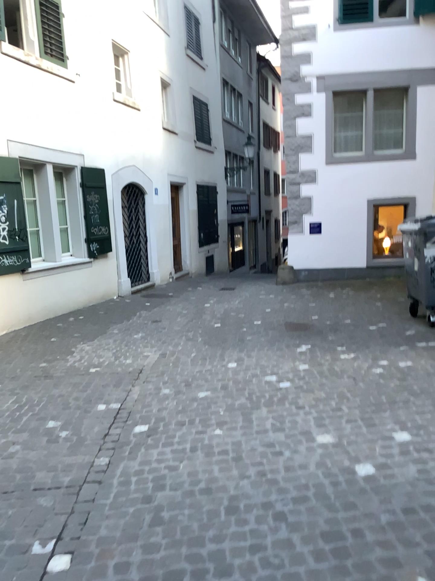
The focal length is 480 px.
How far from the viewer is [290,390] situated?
3.94 m

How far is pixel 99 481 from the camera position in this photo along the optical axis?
2811mm

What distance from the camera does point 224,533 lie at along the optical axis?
2.19 m

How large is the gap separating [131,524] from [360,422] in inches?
64.1

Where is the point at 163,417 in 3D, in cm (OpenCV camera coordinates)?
(-41, 102, 368)

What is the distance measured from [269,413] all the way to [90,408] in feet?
4.95

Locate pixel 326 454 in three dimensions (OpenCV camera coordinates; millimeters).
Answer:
(645, 996, 2824)

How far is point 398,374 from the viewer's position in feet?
13.1

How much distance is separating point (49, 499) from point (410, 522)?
1.85m

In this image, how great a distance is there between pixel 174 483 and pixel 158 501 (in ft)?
0.61

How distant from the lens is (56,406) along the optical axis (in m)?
4.07

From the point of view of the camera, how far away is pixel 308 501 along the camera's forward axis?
236 cm

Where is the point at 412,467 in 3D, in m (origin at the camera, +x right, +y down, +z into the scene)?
(1.04, 0.98, 2.56)

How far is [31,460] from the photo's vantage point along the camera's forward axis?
10.2 ft

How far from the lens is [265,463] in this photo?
280 centimetres

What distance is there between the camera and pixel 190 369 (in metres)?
4.82
